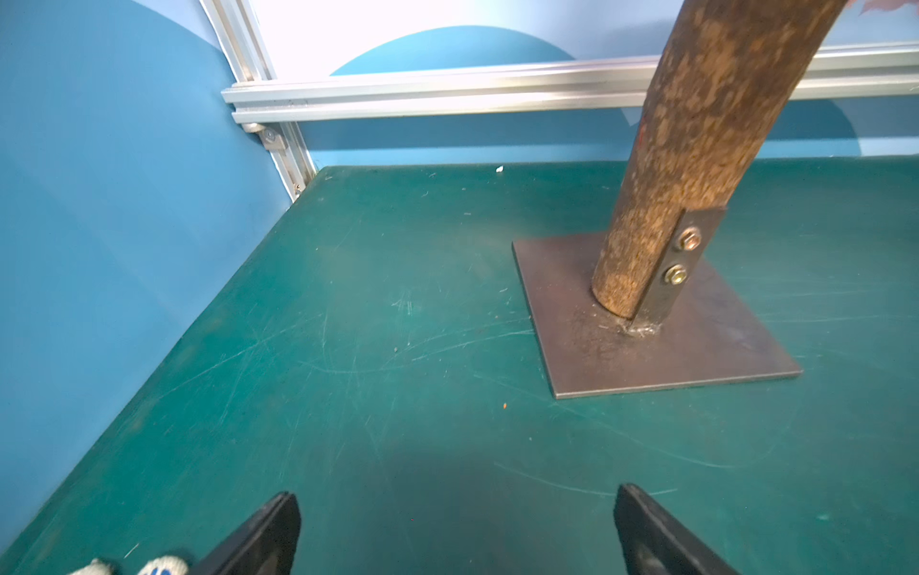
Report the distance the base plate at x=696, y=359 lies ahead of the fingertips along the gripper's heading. The forward offset of the base plate at x=696, y=359 from the gripper's fingertips along the gripper's axis is 94 millimeters.
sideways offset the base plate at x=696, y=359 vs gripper The arm's lateral step to align the jaws with the base plate at x=696, y=359 is 142 millimeters right.
